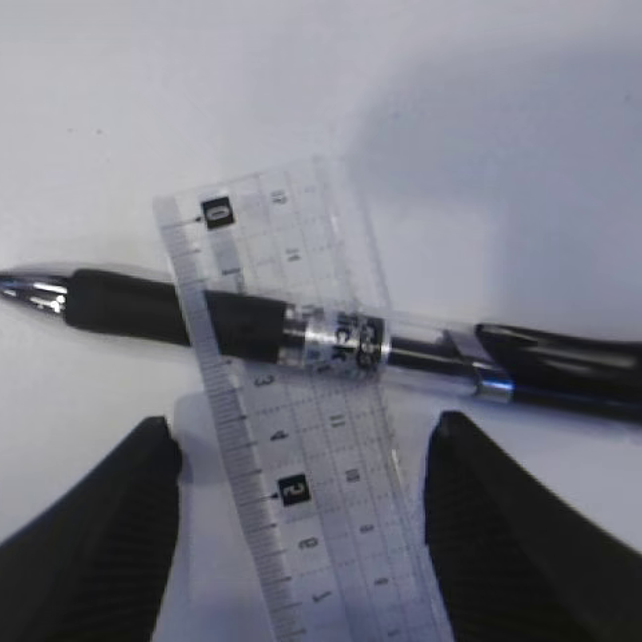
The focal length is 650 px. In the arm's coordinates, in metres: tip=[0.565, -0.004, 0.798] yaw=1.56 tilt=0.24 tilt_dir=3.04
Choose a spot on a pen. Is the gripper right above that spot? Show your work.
Pen: at (639, 381)
Where the gripper would land: (298, 426)
Offset right in the picture ≈ 0.061 m
Offset up in the picture ≈ 0.010 m
Picture right, in the arm's axes = (cos(yaw), sin(yaw)) = (cos(1.56), sin(1.56)) = (0.011, 1.000)
Picture up, in the arm's axes = (-sin(yaw), cos(yaw)) = (-1.000, 0.011)
Move = offset right × picture right + offset up × picture up = 0.061 × (0.011, 1.000) + 0.010 × (-1.000, 0.011) = (-0.009, 0.061) m
Target = tip + move = (0.565, -0.004) + (-0.009, 0.061) = (0.556, 0.057) m
Distance to move = √((-0.009)² + 0.061²) = 0.062 m
Lined up (within 0.02 m)? 0.062 ≥ 0.02, so no
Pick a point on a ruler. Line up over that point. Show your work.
Ruler: at (309, 455)
Where the gripper would land: (298, 426)
Offset right in the picture ≈ 0.002 m
Offset up in the picture ≈ -0.006 m
Picture right, in the arm's axes = (cos(yaw), sin(yaw)) = (cos(1.56), sin(1.56)) = (0.011, 1.000)
Picture up, in the arm's axes = (-sin(yaw), cos(yaw)) = (-1.000, 0.011)
Move = offset right × picture right + offset up × picture up = 0.002 × (0.011, 1.000) + (-0.006) × (-1.000, 0.011) = (0.006, 0.002) m
Target = tip + move = (0.565, -0.004) + (0.006, 0.002) = (0.571, -0.002) m
Distance to move = √(0.006² + 0.002²) = 0.006 m
Lined up before the move (within 0.02 m)? 0.006 < 0.02, so yes
